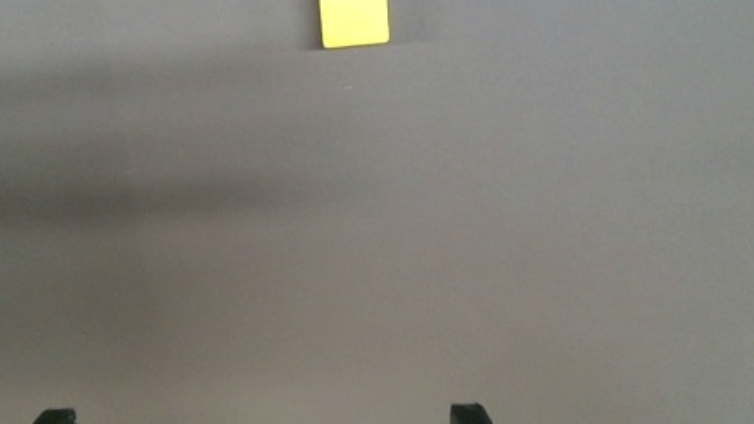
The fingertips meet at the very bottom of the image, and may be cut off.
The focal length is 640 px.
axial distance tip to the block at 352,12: 0.343 metres
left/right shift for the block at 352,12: 0.049 metres right
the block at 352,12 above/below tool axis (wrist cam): 0.155 metres up
